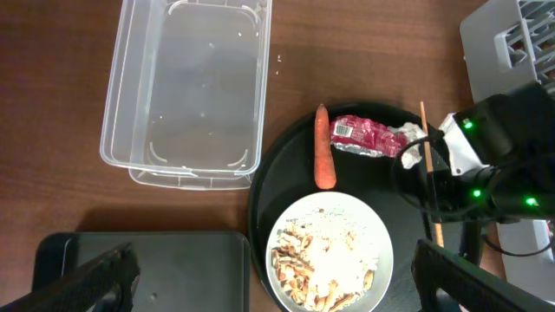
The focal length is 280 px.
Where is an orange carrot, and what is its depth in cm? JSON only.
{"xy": [324, 170], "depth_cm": 41.9}
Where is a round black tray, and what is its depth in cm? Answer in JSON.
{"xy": [284, 183], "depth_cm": 43.9}
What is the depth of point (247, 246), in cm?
40.5
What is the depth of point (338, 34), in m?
0.497
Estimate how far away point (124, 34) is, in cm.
36.1
